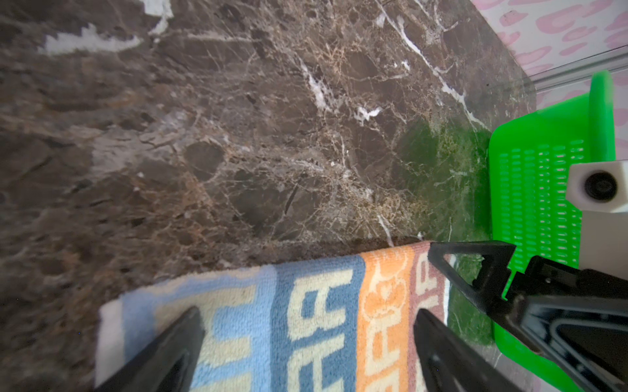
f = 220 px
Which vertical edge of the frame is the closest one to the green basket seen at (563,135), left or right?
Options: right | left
right
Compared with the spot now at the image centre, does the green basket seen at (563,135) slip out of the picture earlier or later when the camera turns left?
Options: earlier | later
earlier
